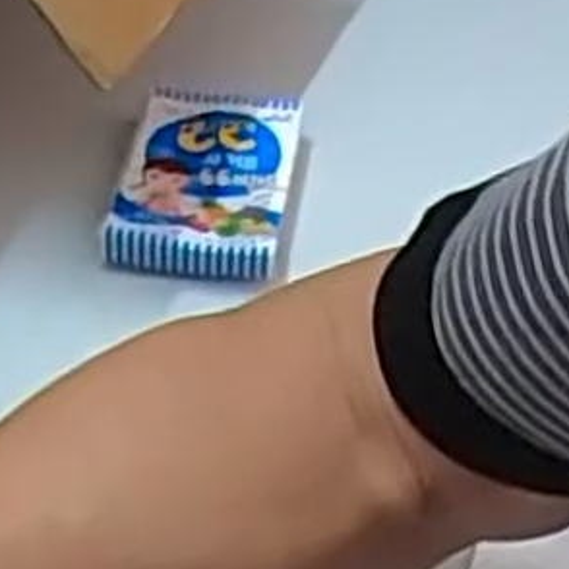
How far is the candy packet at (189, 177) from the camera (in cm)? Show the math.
Opposite edges: (111, 191), (294, 191)
Physical span ~ 7.5 cm
Apparent span = 294 - 111 = 183 px
Focal length ~ 1460 px
Depth = focal length * physical span / apparent span = 1460 * 7.5 / 183 = 59.8 cm
